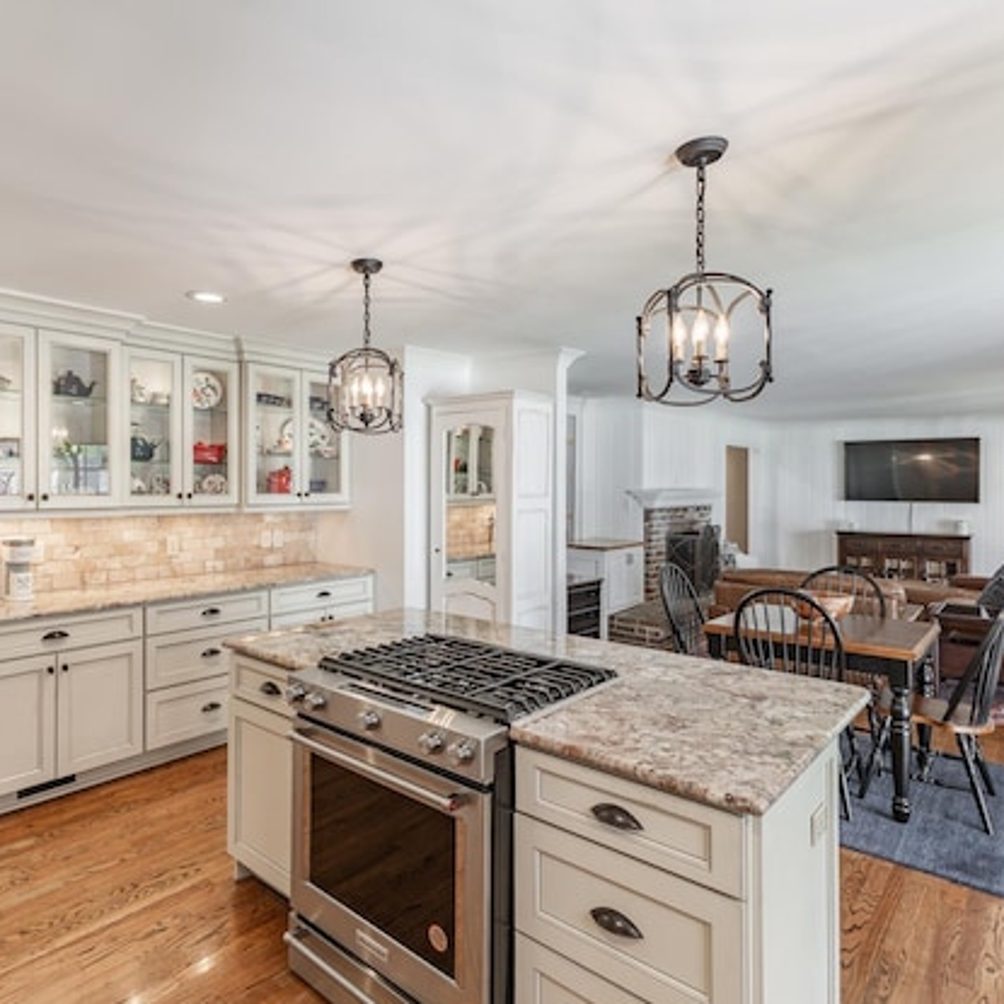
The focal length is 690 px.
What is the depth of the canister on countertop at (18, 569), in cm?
347.3
